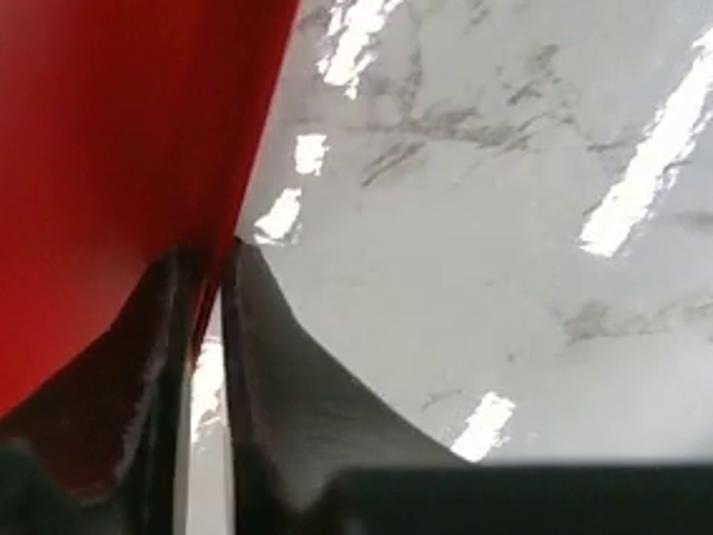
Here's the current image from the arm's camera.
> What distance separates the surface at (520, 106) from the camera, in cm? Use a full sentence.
Measured from the camera, the surface at (520, 106) is 14.4 centimetres away.
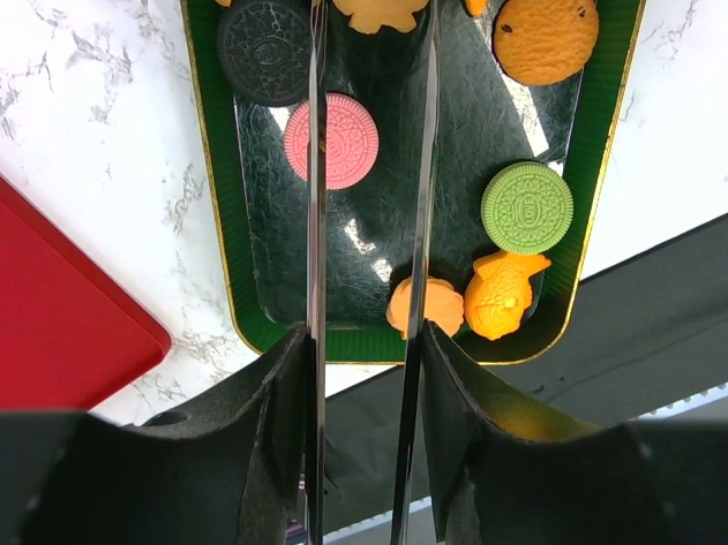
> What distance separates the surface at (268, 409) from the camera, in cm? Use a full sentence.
Measured from the camera, the surface at (268, 409) is 8.1 centimetres away.
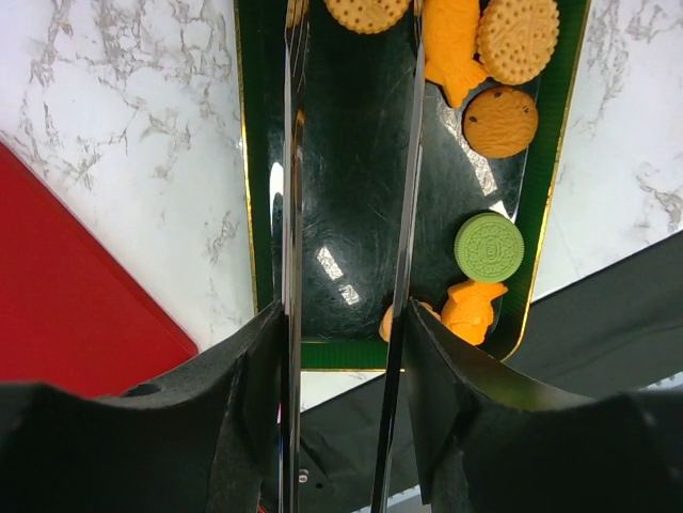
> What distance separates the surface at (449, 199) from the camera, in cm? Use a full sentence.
Measured from the camera, the surface at (449, 199) is 26.9 centimetres away.
